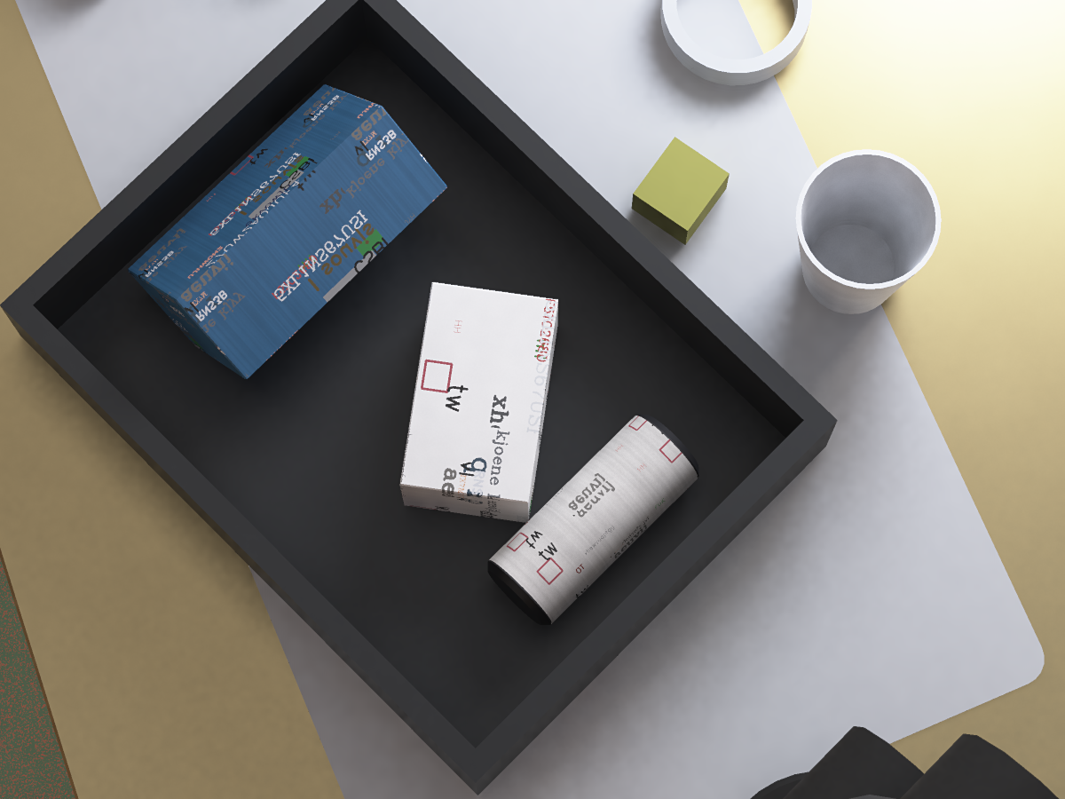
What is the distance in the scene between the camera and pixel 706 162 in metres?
1.88

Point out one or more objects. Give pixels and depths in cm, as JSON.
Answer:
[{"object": "box", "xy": [479, 402], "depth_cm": 180.5}, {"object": "block", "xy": [680, 190], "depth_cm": 187.1}]

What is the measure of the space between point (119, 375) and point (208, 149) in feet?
0.49

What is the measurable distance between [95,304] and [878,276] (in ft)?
1.59

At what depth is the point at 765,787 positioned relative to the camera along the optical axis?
5.874 ft

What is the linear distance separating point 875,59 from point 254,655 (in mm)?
538

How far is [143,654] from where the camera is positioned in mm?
1841

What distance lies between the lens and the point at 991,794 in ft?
4.54

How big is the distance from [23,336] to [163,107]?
174 mm

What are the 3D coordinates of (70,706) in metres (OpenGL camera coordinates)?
(-0.277, -0.184, -1.834)

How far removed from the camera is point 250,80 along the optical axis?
72.54 inches

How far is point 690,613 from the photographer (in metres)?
1.84

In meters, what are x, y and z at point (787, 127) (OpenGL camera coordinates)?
(0.160, 0.170, -1.914)

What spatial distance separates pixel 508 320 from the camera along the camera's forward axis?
1.82 metres

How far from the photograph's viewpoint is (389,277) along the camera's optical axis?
1.89m
